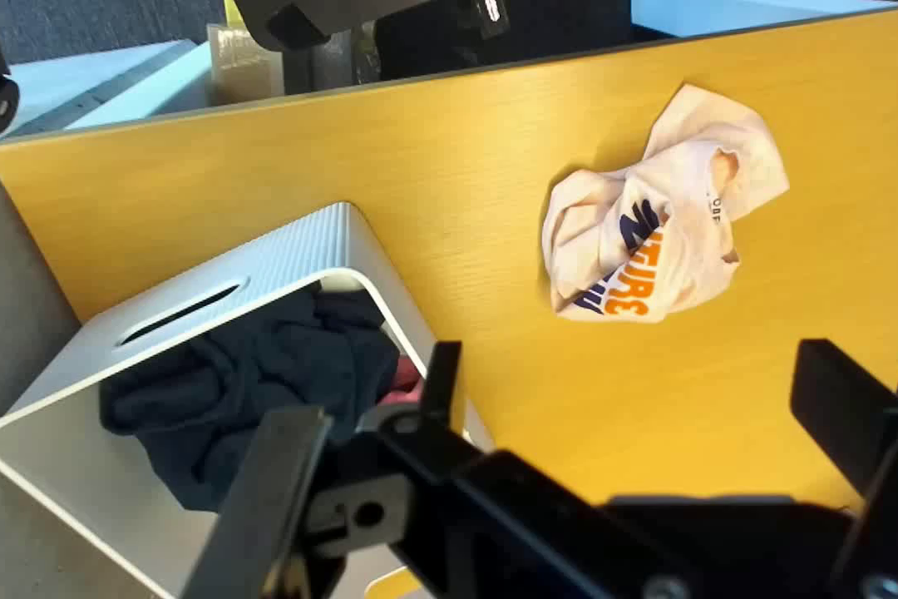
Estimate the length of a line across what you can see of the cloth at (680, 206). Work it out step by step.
Physical size ≈ 26.9 cm
Edge pixels: (552, 305), (771, 136)
Apparent size = √((771 − 552)² + (305 − 136)²) = 277 px
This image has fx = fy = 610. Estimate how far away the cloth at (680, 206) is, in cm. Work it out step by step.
Distance = focal length × physical size / apparent size = 610 × 26.9 / 277 = 59.2 cm
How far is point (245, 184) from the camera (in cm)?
52.2
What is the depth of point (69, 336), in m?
0.542
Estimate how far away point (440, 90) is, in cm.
51.6
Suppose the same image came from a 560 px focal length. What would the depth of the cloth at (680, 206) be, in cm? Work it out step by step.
Distance = focal length × physical size / apparent size = 560 × 26.9 / 277 = 54.4 cm
